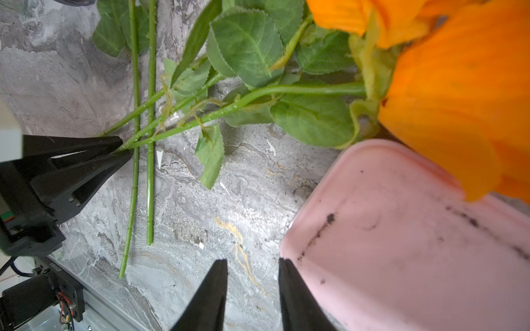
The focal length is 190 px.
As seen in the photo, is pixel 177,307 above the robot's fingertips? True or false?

False.

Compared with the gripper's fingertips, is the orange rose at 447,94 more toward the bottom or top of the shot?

Top.

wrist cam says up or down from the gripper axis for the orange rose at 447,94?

up

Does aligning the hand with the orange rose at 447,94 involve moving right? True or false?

True.

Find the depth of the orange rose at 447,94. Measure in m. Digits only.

0.057

